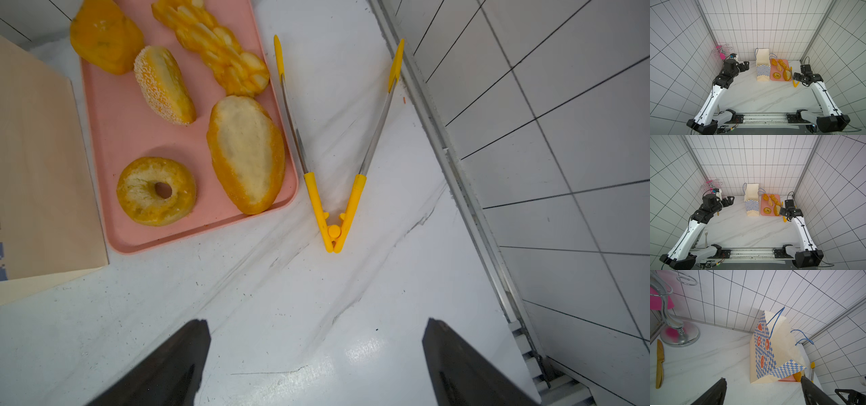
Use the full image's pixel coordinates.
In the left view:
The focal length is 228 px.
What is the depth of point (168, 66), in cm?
29.7
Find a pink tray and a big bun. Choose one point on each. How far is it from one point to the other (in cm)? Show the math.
Pink tray: pixel (105, 116), depth ≈ 33.8 cm
Big bun: pixel (246, 155), depth ≈ 26.8 cm
Offset across the image ≈ 24.1 cm
Depth offset = 33.8 − 26.8 = 7.0 cm
Straight-line distance = √(offset across the image² + depth offset²) = √(24.1² + 7.0²) = 25.1 cm
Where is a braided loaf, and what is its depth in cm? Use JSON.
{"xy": [218, 52], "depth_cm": 32.8}
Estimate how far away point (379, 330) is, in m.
0.30
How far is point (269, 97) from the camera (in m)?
0.34
